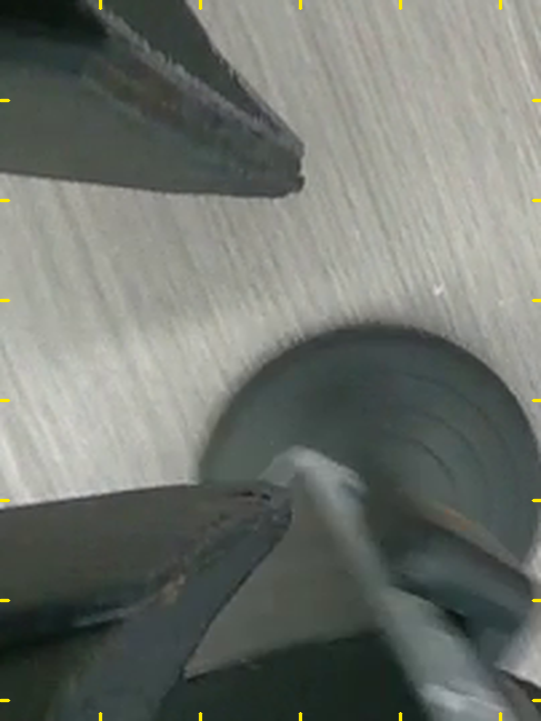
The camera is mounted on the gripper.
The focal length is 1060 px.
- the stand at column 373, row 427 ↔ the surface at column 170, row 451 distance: 65 mm
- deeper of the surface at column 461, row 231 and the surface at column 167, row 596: the surface at column 461, row 231
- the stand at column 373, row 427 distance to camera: 327 mm
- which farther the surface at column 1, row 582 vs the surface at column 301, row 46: the surface at column 301, row 46
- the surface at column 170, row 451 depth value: 337 mm
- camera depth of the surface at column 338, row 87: 325 mm
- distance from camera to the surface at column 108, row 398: 334 mm
